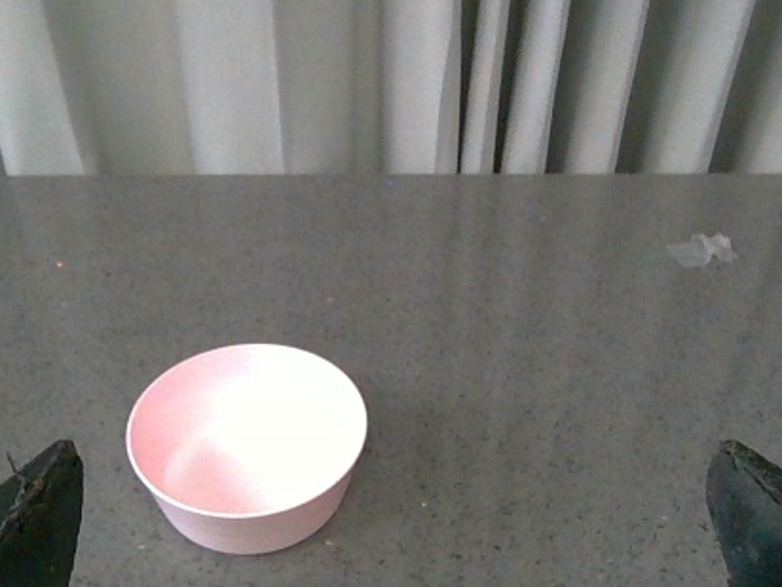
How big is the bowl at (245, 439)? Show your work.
Real size ≈ 12.1 cm
Edges: (159, 507), (347, 378)
Size in pixels = sqrt((347 - 159)^2 + (507 - 378)^2) = 228 px
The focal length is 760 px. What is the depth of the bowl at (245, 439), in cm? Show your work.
Distance = focal length * real size / size in pixels = 760 * 12.1 / 228 = 40.3 cm
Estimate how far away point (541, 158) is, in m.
0.730
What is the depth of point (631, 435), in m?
0.438
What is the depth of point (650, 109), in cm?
72.1
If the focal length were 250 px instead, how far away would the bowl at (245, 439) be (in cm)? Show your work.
Distance = focal length * real size / size in pixels = 250 * 12.1 / 228 = 13.3 cm
